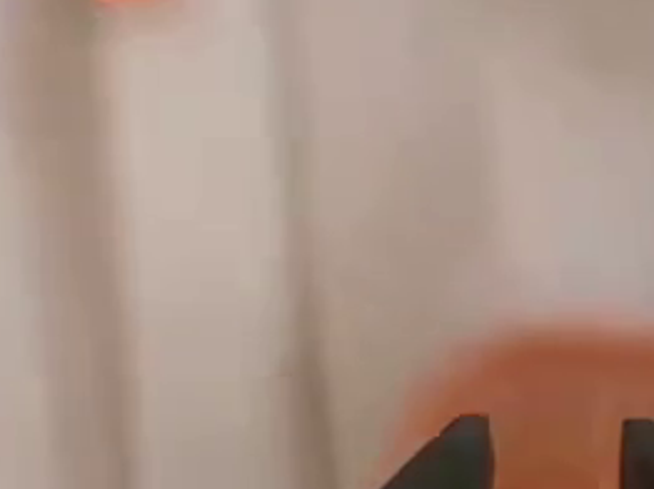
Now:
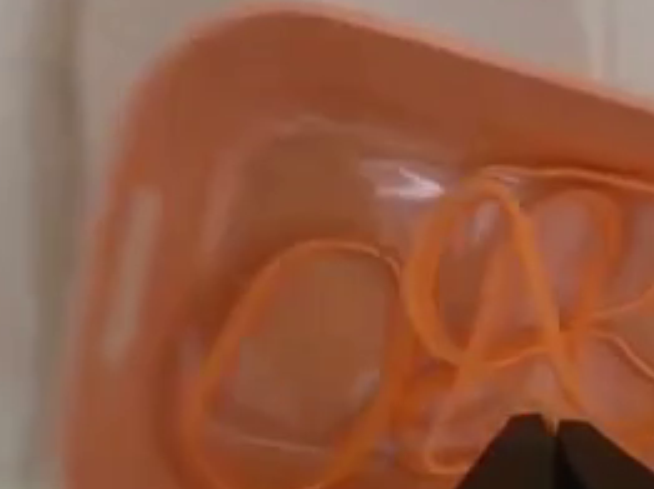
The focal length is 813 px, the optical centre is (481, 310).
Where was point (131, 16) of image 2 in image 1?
[360, 314]
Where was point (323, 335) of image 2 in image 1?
out of view
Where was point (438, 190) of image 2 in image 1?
out of view
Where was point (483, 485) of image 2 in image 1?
on the gripper
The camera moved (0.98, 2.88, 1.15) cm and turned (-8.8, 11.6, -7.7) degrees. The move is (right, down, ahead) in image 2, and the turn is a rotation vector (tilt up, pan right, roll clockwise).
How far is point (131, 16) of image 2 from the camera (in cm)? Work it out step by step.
Match in image 1: (360, 314)
Lens distortion: small
With the camera's turn undone = (360, 314) rotated by (8.8, -11.6, 7.7) degrees = (191, 156)
Parallax in y = 156 - 16 = 140 px
Pixels from centre = 156 - 310 = -154 px
Depth = (focal length * move down - pixels from centre * move ahead) / parallax = (813 * 2.88 - (-154) * 1.15) / 140 = (2341.44 - (-177.1)) / 140 = 2518.54 / 140 = 18.0 cm
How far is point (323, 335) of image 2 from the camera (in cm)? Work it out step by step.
Match in image 1: out of view, so can't triangulate
Depth by eye ≈ 19.1 cm
